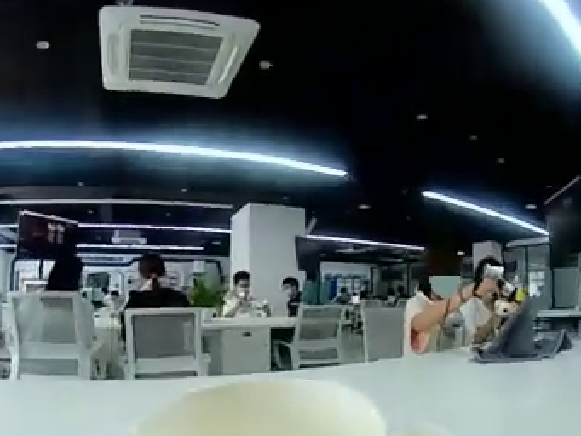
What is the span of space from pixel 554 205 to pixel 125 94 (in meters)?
3.28

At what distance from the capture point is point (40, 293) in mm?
1511

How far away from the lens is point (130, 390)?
686 millimetres

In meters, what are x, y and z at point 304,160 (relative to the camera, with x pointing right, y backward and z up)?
(0.167, -4.334, 0.696)

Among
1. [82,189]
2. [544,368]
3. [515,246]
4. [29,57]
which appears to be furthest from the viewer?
[515,246]

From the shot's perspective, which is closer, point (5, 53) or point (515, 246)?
point (5, 53)

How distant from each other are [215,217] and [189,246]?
2.265 feet

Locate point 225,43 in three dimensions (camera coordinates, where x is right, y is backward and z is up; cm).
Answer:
(-37.4, -204.3, 111.2)

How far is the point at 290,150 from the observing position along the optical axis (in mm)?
4110

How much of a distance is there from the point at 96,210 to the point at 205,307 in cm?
366.4

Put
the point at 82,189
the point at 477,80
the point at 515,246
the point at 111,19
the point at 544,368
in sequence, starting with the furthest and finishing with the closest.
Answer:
the point at 515,246, the point at 82,189, the point at 477,80, the point at 111,19, the point at 544,368

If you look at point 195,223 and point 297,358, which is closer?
point 297,358

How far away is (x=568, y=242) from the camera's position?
4.944ft

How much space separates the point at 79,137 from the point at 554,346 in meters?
4.24

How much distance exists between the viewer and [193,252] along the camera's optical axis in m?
6.05

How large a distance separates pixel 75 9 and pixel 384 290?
5944 millimetres

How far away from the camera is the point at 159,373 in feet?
5.88

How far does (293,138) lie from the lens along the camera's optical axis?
3.81 m

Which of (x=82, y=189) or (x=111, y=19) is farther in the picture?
(x=82, y=189)

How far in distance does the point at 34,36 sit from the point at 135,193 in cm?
377.4

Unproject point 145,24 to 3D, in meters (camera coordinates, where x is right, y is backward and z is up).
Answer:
(-0.794, -1.765, 1.175)

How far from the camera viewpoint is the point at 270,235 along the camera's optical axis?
234.26 inches

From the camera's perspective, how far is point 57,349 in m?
1.52
